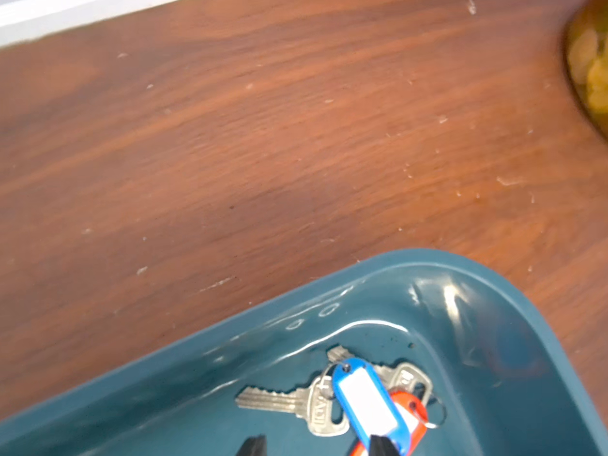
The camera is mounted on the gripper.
Q: Sideways direction to move the gripper away from the blue-tagged key near (369, 408)?
A: left
Q: which way sideways does the red-tagged key near (411, 408) need to go in the picture to line up with the gripper?
A: left
Q: Moving the gripper 30 millimeters ahead, are its fingertips carried past the red-tagged key near (411, 408)? (Y/N)
A: N
Q: Say the robot moves its gripper 23 millimeters forward in the direction it's pointing. Would the fingertips end up short of where they'd be level with the blue-tagged key near (369, 408)? (Y/N)
A: Y
